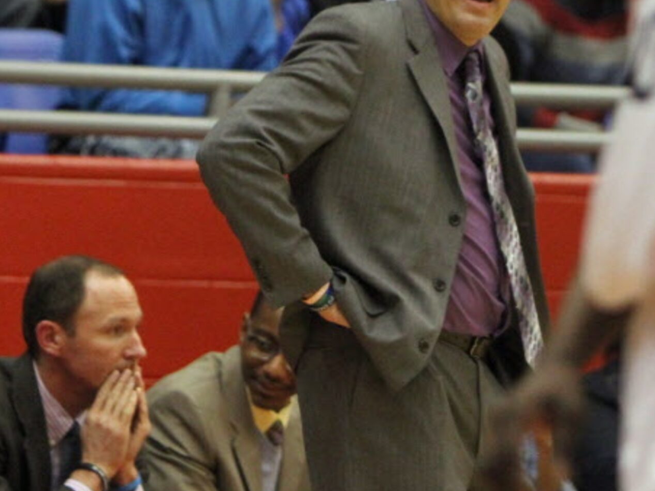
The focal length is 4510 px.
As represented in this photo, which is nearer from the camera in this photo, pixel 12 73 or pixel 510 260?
pixel 510 260

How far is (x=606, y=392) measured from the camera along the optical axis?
1467cm

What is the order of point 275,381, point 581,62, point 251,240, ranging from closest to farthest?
1. point 251,240
2. point 275,381
3. point 581,62

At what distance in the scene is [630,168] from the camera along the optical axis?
5.43m

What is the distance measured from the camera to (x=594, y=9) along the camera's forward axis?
1774cm

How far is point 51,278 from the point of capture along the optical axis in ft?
43.1

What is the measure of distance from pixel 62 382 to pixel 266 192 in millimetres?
1894

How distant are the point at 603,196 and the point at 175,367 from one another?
31.8 feet

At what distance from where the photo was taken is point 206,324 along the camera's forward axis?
1525 centimetres

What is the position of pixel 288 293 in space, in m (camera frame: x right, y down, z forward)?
(-0.10, 0.12, 11.21)

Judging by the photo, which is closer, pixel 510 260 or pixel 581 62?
pixel 510 260

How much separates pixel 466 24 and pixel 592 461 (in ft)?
9.27

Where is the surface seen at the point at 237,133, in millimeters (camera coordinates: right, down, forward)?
(-227, -283, 11414)

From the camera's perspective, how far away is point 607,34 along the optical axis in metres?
17.6

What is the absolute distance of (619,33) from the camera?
1774 cm

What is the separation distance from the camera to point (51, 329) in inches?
510

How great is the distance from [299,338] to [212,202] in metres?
3.17

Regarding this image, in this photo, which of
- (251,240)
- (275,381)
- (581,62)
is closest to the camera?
(251,240)

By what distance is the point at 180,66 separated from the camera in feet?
53.3

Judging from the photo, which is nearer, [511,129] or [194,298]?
[511,129]

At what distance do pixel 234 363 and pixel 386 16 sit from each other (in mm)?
2295

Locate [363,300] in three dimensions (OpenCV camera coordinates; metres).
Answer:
(0.09, 0.14, 11.37)

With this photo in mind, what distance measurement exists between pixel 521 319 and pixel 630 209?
6.40 metres
